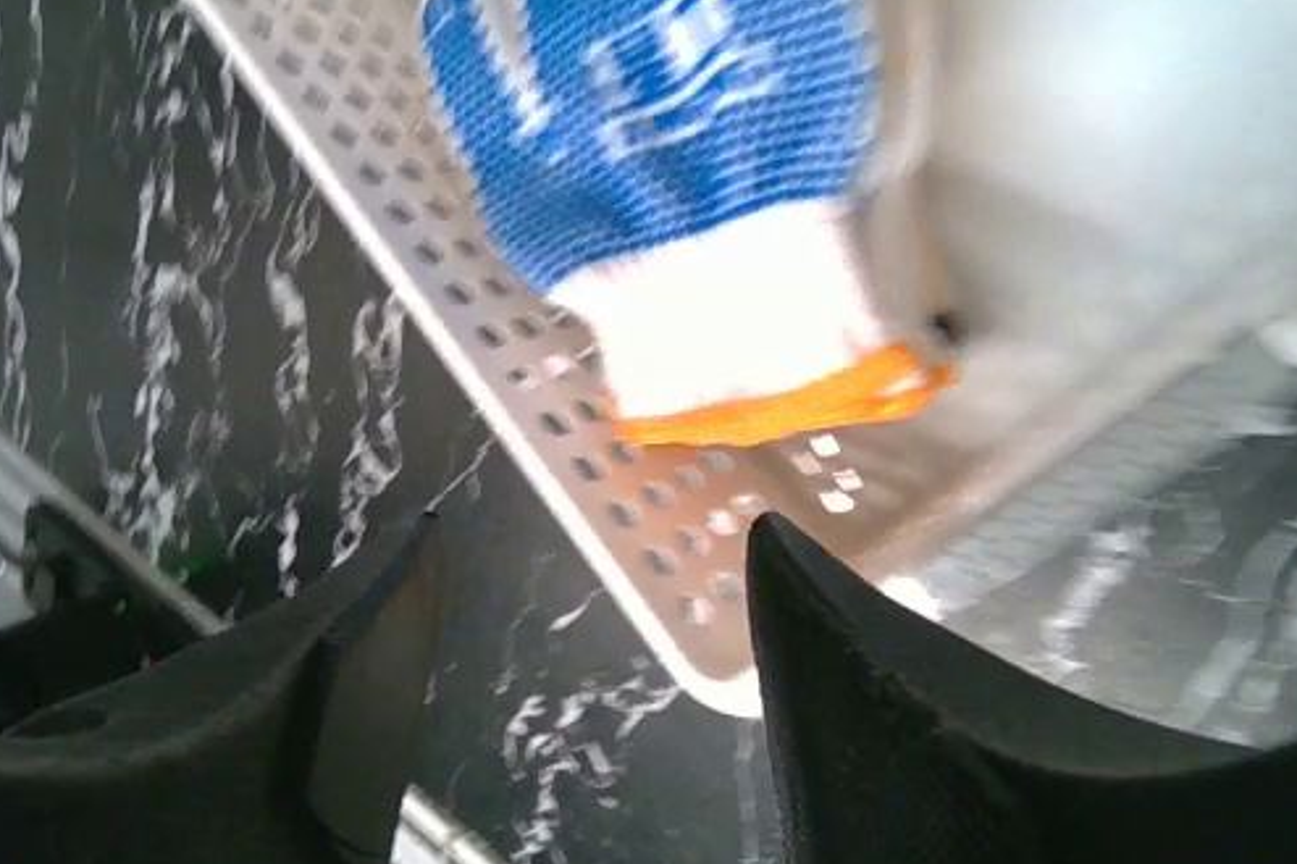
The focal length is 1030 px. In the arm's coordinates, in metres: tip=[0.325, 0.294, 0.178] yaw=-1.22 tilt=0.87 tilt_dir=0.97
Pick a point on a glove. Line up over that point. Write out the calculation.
Glove: pixel (655, 66)
Where the gripper would land: (881, 406)
Error right in the image ≈ -0.059 m
Error up in the image ≈ 0.080 m
Image right, in the arm's axes = (cos(yaw), sin(yaw)) = (cos(-1.22), sin(-1.22)) = (0.344, -0.939)
Image up, in the arm's axes = (-sin(yaw), cos(yaw)) = (0.939, 0.344)
Move = error right * image right + error up * image up = -0.059 * (0.344, -0.939) + 0.080 * (0.939, 0.344) = (0.055, 0.083) m
New position = tip + move = (0.325, 0.294) + (0.055, 0.083) = (0.380, 0.377) m
Length of the move = sqrt(0.055^2 + 0.083^2) = 0.100 m
Lined up to begin with (within 0.02 m)? 0.100 >= 0.02, so no
